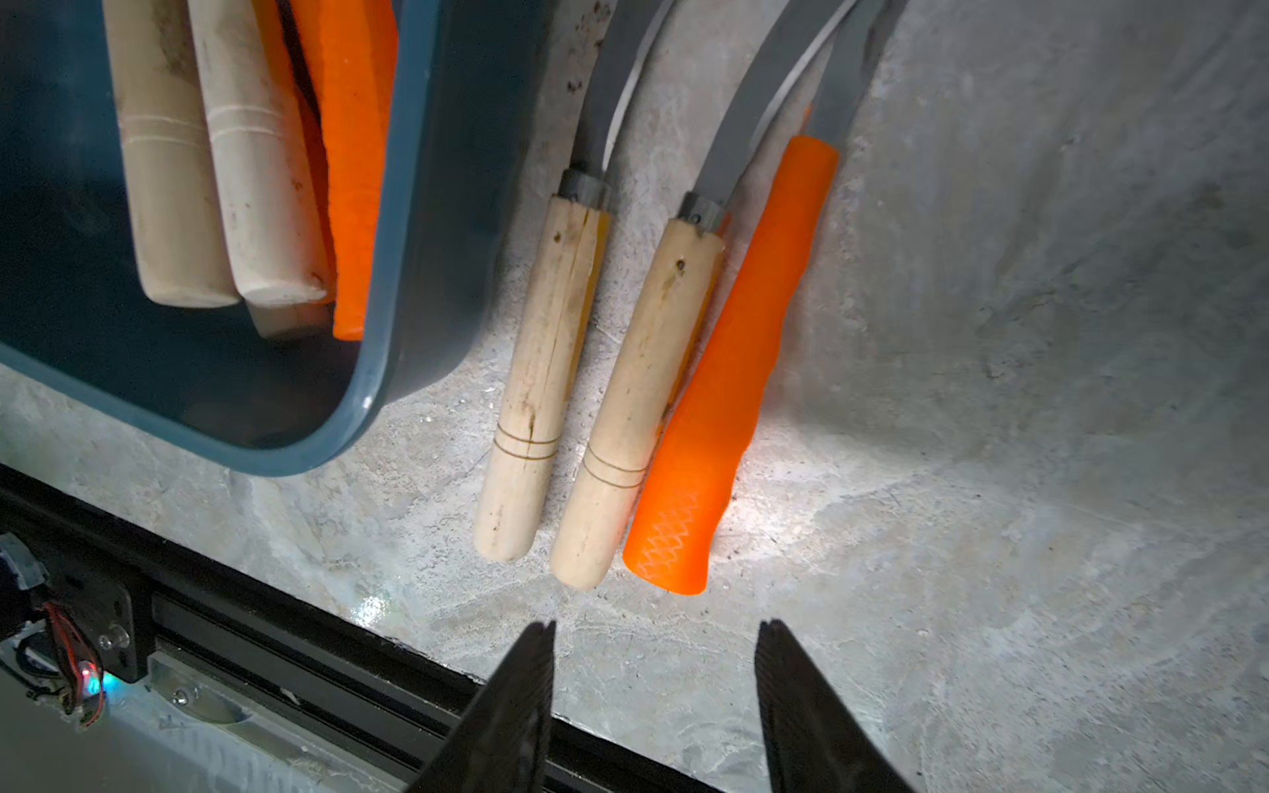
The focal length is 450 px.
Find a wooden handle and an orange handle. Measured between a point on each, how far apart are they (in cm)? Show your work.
Wooden handle: pixel (676, 287), depth ≈ 13.6 cm
Orange handle: pixel (685, 499), depth ≈ 14.9 cm
Difference in the image plane ≈ 6.3 cm
Depth difference = 14.9 - 13.6 = 1.3 cm
Distance = √(difference in the image plane² + depth difference²) = √(6.3² + 1.3²) = 6.4 cm
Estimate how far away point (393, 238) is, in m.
0.099
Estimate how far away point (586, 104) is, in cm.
14.1
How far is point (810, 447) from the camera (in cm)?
15.6
